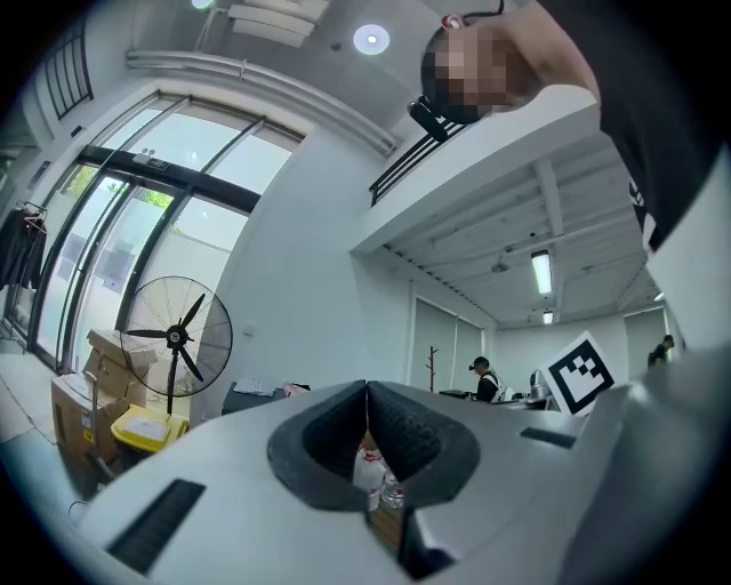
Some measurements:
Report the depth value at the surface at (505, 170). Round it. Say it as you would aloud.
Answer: eighty-five centimetres
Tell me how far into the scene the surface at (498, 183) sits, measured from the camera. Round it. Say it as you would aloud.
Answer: one hundred twenty-three centimetres
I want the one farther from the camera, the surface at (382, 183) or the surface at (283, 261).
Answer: the surface at (382, 183)
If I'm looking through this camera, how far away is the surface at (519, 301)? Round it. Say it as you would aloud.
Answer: three hundred forty-two centimetres
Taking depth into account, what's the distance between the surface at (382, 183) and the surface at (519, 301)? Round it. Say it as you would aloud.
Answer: four hundred twelve centimetres
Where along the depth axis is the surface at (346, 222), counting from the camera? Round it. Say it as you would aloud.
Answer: two hundred thirty-one centimetres
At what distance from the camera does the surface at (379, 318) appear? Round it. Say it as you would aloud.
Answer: two hundred thirty-five centimetres
